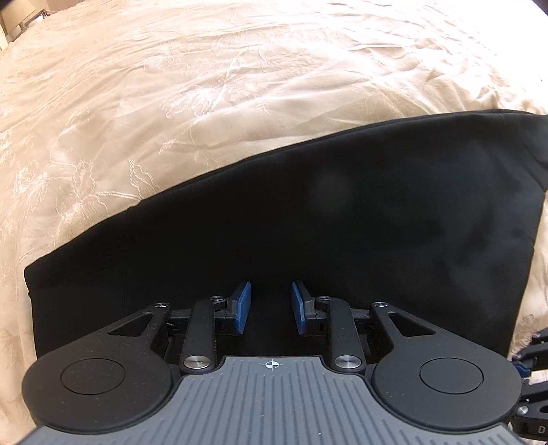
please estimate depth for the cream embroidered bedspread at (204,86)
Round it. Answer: The camera is 21 centimetres from the cream embroidered bedspread at (204,86).
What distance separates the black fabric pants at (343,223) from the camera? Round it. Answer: Around 15 centimetres.
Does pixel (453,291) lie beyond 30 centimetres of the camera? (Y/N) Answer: N
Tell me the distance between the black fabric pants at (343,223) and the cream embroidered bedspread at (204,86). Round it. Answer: The distance is about 18 centimetres.
